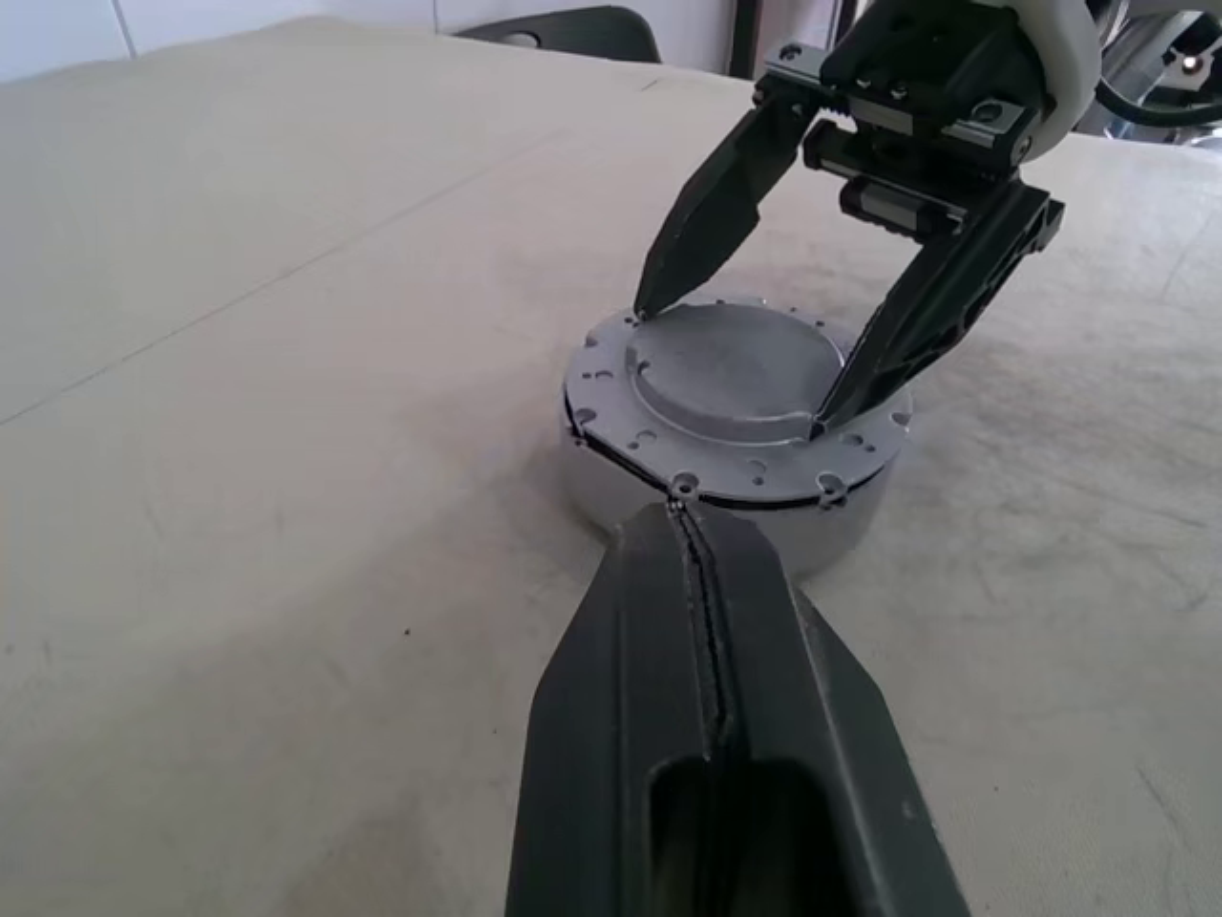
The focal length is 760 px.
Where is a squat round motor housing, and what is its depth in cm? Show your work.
Location: (694, 402)
Endpoints: (563, 385), (891, 465)
Span in the image = √((891 - 563)² + (465 - 385)²) = 338 px
Real span ≈ 8.8 cm
Distance = focal length × real span / span in the image = 760 × 8.8 / 338 = 19.8 cm
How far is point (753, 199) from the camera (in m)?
0.23
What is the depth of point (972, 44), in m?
0.17
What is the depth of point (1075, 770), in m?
0.16
